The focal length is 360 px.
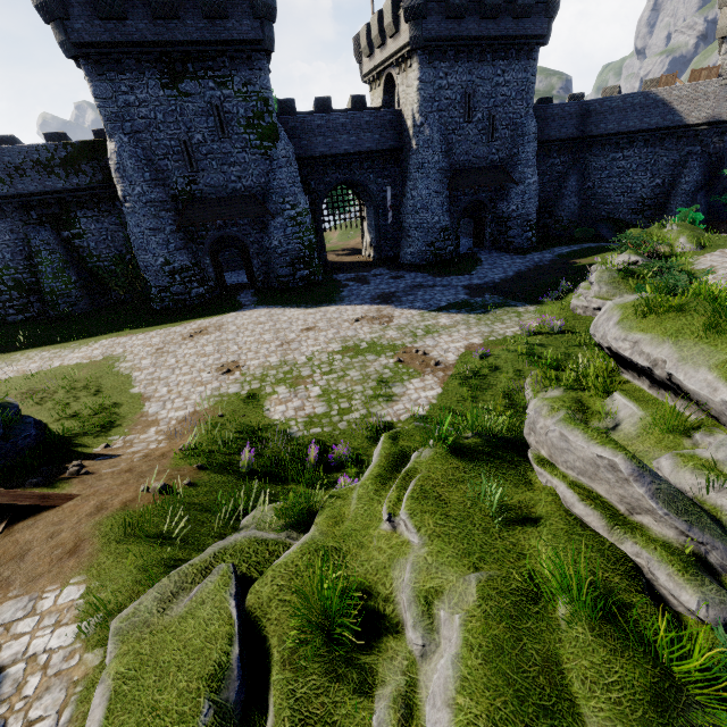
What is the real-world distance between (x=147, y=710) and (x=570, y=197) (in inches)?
1595

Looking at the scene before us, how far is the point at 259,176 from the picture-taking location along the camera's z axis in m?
24.2

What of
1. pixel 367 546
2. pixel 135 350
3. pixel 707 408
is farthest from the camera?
pixel 135 350

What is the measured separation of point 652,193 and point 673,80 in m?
8.70

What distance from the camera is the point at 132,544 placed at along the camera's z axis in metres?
6.05

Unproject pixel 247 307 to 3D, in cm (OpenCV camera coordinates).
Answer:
(-751, -363, 2344)

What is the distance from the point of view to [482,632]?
3.52m

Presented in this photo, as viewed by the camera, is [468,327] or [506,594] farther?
[468,327]

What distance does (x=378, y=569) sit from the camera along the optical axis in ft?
15.6

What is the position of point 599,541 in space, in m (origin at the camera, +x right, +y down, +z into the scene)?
(2.99, 2.25, 4.61)

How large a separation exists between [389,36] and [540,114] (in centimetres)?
1384

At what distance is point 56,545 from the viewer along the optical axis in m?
6.20

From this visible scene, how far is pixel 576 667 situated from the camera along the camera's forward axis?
3.30 meters

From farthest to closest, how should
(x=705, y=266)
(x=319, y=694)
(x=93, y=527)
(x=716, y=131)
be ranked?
(x=716, y=131), (x=705, y=266), (x=93, y=527), (x=319, y=694)

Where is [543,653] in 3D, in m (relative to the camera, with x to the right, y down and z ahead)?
(1.69, 2.72, 3.41)

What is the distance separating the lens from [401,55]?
83.2 feet

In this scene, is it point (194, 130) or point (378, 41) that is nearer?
point (194, 130)

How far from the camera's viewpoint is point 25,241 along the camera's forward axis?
953 inches

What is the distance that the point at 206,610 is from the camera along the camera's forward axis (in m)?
4.37

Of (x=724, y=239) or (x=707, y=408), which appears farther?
(x=724, y=239)

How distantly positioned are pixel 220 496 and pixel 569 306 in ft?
53.5

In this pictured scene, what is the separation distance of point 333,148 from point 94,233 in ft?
59.1

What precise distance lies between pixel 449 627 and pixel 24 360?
23.6m
